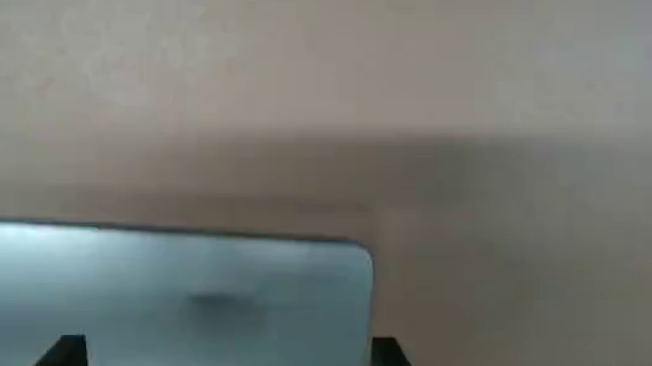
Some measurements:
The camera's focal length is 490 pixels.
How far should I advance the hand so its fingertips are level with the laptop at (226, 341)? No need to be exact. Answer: Close to 5 centimeters.
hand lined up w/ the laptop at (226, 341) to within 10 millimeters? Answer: no
